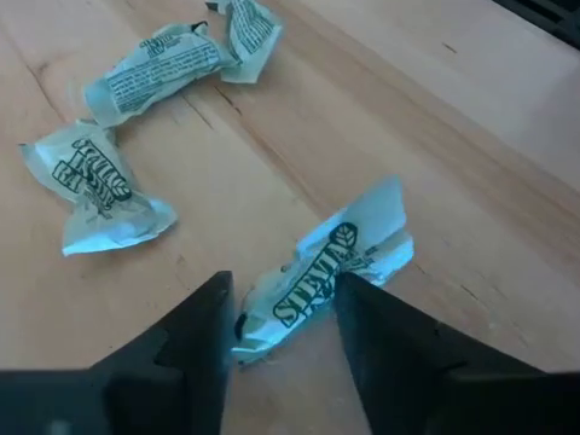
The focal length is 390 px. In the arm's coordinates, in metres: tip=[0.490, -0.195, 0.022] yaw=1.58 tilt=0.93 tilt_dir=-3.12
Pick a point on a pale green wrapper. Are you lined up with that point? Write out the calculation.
Pale green wrapper: at (326, 272)
Going straight down, the gripper lands at: (287, 289)
Offset right in the picture ≈ 0.010 m
Offset up in the picture ≈ 0.001 m
Picture right, in the arm's axes = (cos(yaw), sin(yaw)) = (cos(1.58), sin(1.58)) = (-0.009, 1.000)
Picture up, in the arm's axes = (-sin(yaw), cos(yaw)) = (-1.000, -0.009)
Move = offset right × picture right + offset up × picture up = 0.010 × (-0.009, 1.000) + 0.001 × (-1.000, -0.009) = (-0.001, 0.010) m
Goal = tip + move = (0.490, -0.195) + (-0.001, 0.010) = (0.489, -0.185) m
Length of the move = √((-0.001)² + 0.010²) = 0.010 m
Lined up (within 0.02 m)? 0.010 < 0.02, so yes
